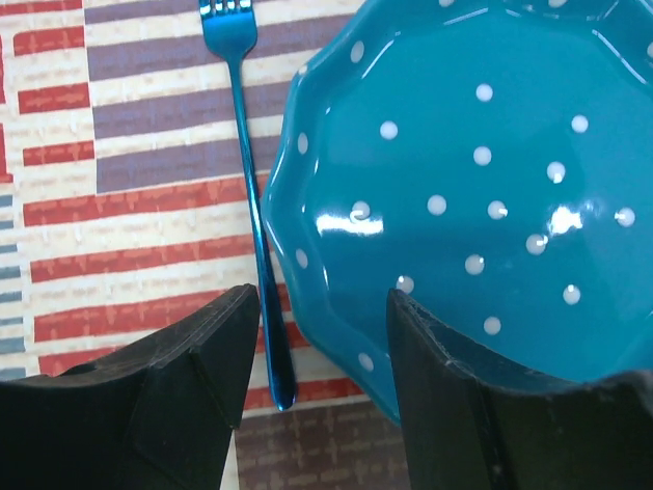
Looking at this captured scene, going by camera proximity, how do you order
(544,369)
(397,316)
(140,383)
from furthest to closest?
1. (544,369)
2. (397,316)
3. (140,383)

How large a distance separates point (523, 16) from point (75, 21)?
0.199 metres

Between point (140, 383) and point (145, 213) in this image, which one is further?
point (145, 213)

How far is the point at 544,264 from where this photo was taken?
172 millimetres

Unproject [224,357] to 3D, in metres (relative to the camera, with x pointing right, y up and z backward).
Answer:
(-0.029, -0.032, -0.117)

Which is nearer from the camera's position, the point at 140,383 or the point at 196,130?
the point at 140,383

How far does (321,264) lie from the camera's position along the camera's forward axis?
0.171 m

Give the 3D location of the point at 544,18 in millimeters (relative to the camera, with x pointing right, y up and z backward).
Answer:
(93, 97, -172)

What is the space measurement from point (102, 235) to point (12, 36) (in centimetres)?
9.9

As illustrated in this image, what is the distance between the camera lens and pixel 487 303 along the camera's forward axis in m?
0.171

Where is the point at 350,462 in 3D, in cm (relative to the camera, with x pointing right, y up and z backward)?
(1.1, -9.6, -17.7)

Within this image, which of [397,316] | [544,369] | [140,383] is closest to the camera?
[140,383]

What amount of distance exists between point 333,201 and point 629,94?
0.136 meters

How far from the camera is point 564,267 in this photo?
0.563 feet

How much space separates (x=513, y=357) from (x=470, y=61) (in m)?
0.128

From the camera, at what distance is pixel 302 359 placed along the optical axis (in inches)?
7.06

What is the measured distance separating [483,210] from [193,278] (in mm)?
129

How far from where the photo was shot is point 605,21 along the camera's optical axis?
6.64 inches

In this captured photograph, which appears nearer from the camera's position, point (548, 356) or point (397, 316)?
point (397, 316)

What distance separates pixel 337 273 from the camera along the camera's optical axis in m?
0.172

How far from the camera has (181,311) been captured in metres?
0.179

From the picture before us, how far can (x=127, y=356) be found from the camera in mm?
83

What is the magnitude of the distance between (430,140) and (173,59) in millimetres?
120
